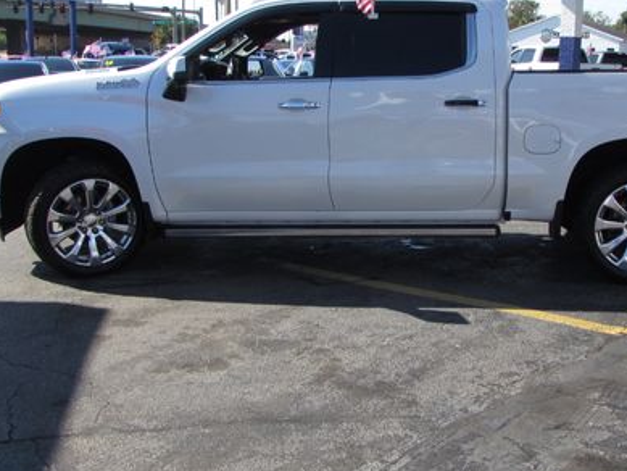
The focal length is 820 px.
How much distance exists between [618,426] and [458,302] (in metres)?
2.03

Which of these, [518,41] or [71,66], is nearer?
[71,66]

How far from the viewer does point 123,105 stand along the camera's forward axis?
6.13 m

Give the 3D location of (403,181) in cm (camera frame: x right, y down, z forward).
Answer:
(66, -40, 597)

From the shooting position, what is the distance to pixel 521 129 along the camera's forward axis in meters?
5.84

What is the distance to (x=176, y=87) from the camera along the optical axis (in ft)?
19.6

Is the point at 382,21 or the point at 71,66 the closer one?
the point at 382,21

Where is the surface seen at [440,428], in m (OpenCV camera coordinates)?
(0.61, 0.91, 3.91)

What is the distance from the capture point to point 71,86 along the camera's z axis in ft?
20.3

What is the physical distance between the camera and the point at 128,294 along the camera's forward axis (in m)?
6.15

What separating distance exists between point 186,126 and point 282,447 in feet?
9.78

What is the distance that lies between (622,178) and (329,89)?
2.25 m

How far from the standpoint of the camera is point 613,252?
5987mm

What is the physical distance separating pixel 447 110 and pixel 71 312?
116 inches

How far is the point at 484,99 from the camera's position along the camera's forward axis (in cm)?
582

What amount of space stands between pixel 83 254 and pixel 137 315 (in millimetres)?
996

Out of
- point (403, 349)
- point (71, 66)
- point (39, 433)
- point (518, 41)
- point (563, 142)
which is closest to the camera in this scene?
point (39, 433)

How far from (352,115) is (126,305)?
6.82 feet

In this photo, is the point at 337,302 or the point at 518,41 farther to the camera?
the point at 518,41

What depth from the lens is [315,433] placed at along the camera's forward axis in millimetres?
3909

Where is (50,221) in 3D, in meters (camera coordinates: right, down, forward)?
(-1.96, -0.11, 6.33)

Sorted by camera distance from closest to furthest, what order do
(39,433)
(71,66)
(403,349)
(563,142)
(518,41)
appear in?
(39,433) → (403,349) → (563,142) → (71,66) → (518,41)

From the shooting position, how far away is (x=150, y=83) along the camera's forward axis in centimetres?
610
